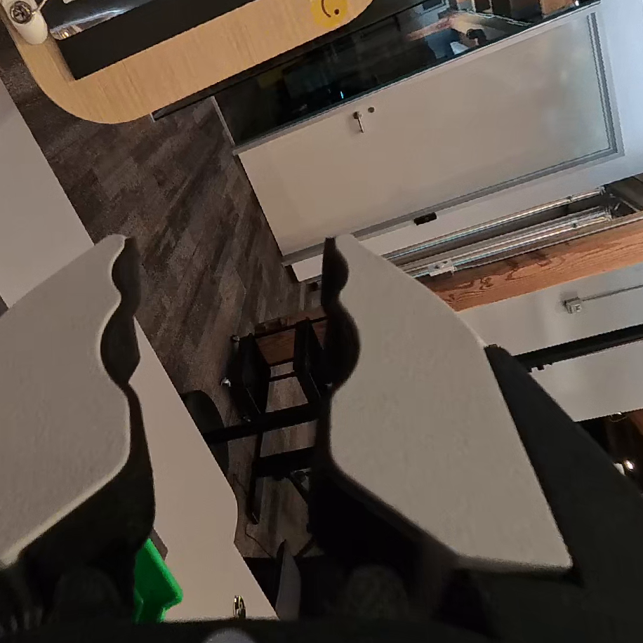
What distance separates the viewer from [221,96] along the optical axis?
3.84 metres

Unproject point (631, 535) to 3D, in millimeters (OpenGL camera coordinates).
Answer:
(34, -24, -74)

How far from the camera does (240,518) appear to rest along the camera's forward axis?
2.40m

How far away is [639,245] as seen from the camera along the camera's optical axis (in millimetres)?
2900

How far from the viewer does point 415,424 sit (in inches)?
3.29

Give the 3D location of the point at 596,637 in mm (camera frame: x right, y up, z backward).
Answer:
(25, -30, -64)

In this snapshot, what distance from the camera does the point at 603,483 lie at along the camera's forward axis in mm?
80

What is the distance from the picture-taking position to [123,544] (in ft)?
0.24

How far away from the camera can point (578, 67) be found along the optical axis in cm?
374.3

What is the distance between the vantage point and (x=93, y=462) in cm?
7.1

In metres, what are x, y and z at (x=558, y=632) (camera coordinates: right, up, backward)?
(0.022, -0.030, -0.064)

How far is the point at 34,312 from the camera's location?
95 millimetres
